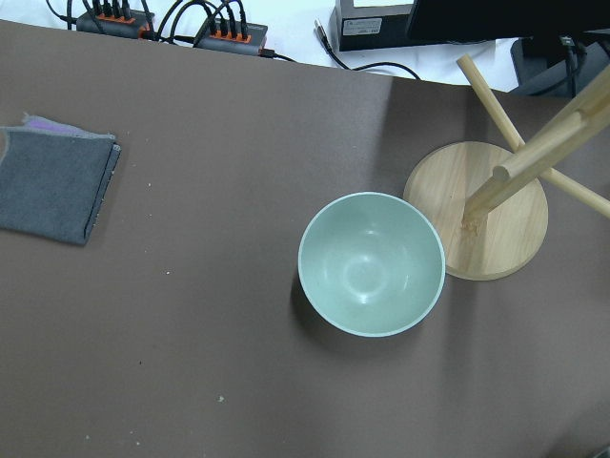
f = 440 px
How far are the spot at pixel (362, 441) and the spot at pixel (486, 242) from each other in centimeters? 23.1 cm.
What's the depth of the spot at pixel (86, 239) in this frame in centimeters? 47.1 cm.
If I'm looking through this camera, how far away is the spot at pixel (545, 388) in centimeters? 42.5 cm.
What is the distance between the camera and the spot at pixel (362, 441) in centimeters? 41.7 cm.
Less than 90 cm from the camera: is that where the spot at pixel (379, 239) is? Yes.
In three-dimensional space, how far apart are the spot at pixel (338, 316) and the spot at pixel (379, 239) in centimeters? 9.1 cm.
